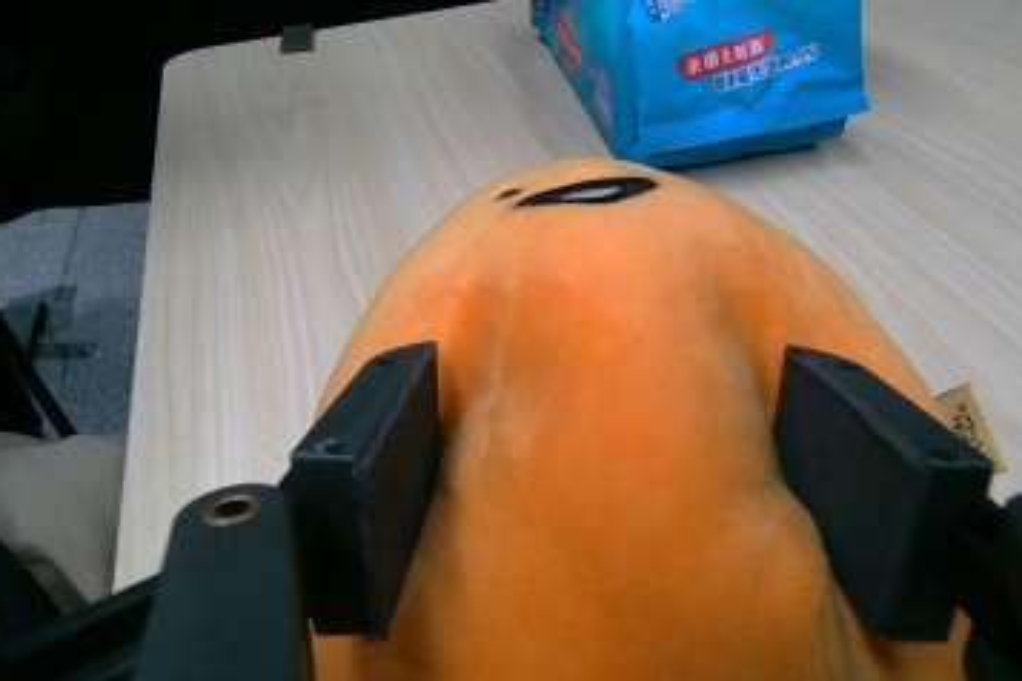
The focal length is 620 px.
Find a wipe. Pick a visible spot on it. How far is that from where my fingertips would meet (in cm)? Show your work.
Where the fingertips would meet: at (595, 379), depth: about 11.2 cm
Wipe: at (714, 78), depth: about 27.0 cm
Forward = object depth - fingertip depth = 27.0 - 11.2 = 15.8 cm
Right of the fingertips: about 6.4 cm
Down from the fingertips: about -12.2 cm
Distance = sqrt(forward^2 + right^2 + down^2) = sqrt(15.8^2 + 6.4^2 + (-12.2)^2) = 21.0 cm
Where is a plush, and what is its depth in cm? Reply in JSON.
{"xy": [619, 565], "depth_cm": 7.8}
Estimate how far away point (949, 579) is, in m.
0.068
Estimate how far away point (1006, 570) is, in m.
0.059
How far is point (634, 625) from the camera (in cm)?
7.7
